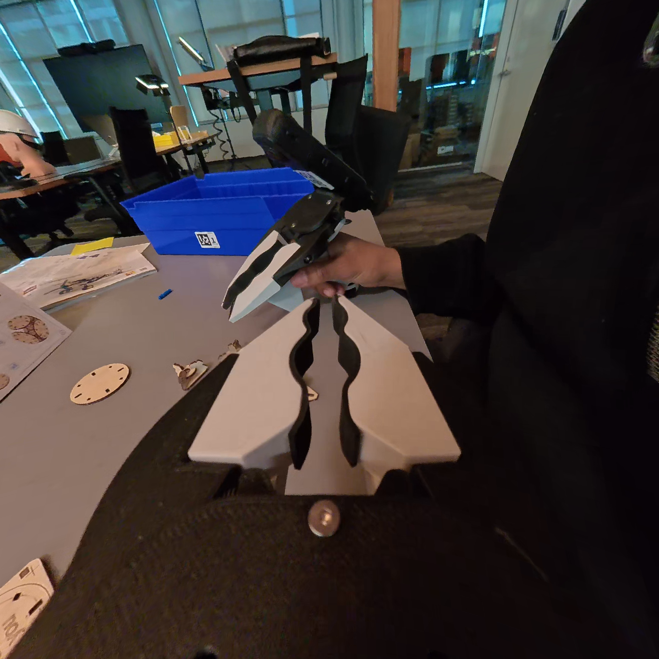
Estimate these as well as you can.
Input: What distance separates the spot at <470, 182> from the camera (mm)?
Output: 3149 millimeters
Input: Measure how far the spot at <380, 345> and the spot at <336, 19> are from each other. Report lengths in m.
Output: 6.860 meters
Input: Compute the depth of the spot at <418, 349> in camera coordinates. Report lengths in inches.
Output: 10.9 inches
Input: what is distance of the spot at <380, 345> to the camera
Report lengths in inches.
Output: 4.0 inches
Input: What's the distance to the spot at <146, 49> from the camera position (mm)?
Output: 4968 millimeters
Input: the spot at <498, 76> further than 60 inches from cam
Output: yep
